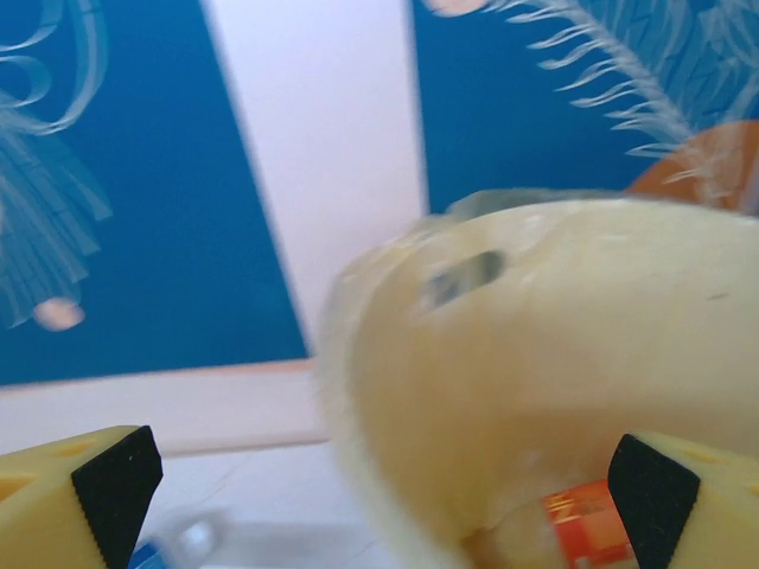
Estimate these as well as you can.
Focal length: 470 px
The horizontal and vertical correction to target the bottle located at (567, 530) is fourteen centimetres to the right and twenty-six centimetres down.
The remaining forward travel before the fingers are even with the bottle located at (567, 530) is seventeen centimetres.
